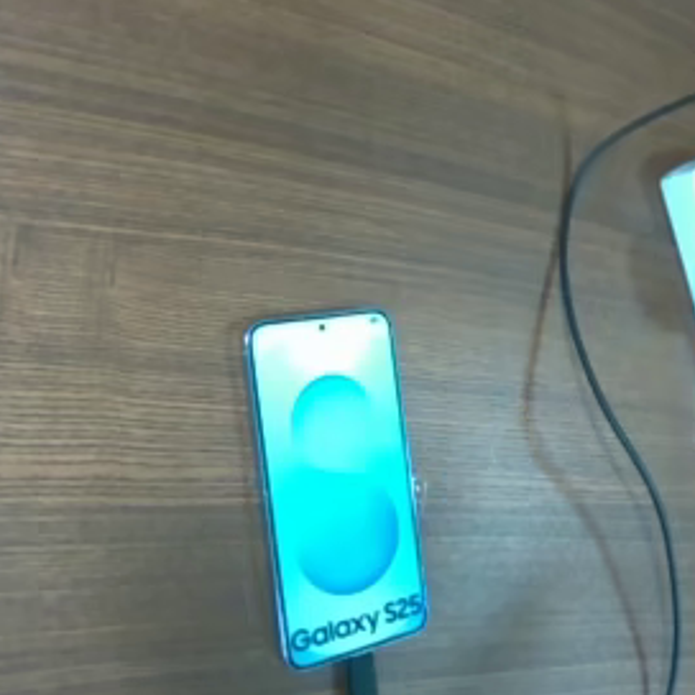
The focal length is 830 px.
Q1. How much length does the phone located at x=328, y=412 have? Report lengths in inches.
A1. About 5.8 in.

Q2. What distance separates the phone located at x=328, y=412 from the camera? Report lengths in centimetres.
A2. About 36.1 cm.

